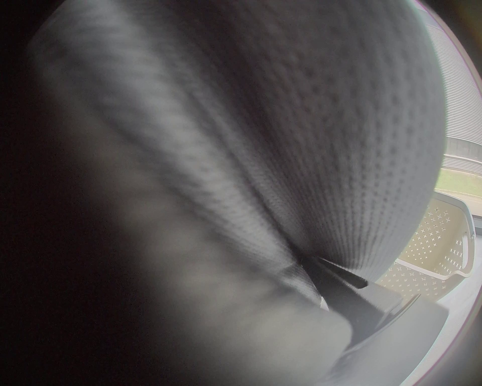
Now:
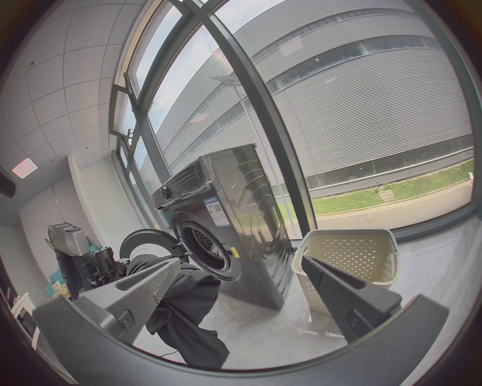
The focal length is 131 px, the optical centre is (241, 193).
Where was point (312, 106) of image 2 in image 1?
out of view
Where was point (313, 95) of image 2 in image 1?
out of view
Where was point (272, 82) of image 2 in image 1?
out of view
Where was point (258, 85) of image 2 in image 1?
out of view
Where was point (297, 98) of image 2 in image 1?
out of view
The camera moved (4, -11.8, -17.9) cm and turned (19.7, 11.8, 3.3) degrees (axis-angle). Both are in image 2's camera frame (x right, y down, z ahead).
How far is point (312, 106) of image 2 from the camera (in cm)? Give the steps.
In image 1: out of view, so can't triangulate
Depth ≈ 53.5 cm
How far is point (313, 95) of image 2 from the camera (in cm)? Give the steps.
In image 1: out of view, so can't triangulate
Depth ≈ 50.7 cm
